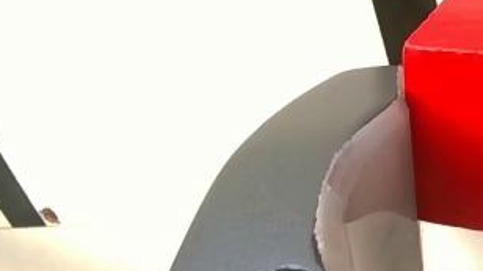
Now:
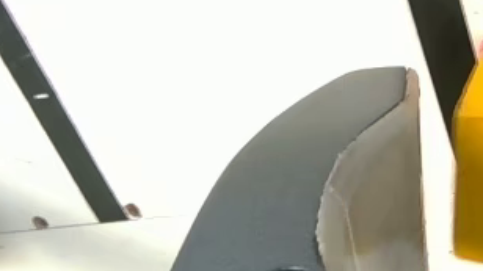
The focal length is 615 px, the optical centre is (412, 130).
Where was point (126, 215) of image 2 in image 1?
[42, 220]
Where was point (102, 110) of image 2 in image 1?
[9, 101]
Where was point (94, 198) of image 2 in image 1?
[5, 200]
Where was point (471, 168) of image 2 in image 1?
moved
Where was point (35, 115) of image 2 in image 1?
out of view
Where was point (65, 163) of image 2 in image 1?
out of view
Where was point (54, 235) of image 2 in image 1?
out of view
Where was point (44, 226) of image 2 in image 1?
out of view
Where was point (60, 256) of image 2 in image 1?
out of view
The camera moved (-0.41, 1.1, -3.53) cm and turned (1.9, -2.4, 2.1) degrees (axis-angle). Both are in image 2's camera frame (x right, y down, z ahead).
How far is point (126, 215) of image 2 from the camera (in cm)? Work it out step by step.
Same point in image 1: (42, 220)
Lens distortion: small
With the camera's turn undone = (42, 220) rotated by (-1.9, 2.4, -2.1) degrees = (78, 251)
Shift in x = 78 - 126 = -48 px
Pixels from centre = 78 - 412 = -334 px
Depth = (focal length × move right - pixels from centre × move ahead) / shift = (615 × (-0.41) - (-334) × (-3.53)) / (-48) = (-252.15 - 1179.02) / (-48) = -1431.17 / (-48) = 29.8 cm
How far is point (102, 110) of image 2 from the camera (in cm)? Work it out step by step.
Same point in image 1: (9, 101)
Lens distortion: too large to triangulate
Depth ≈ 26.5 cm
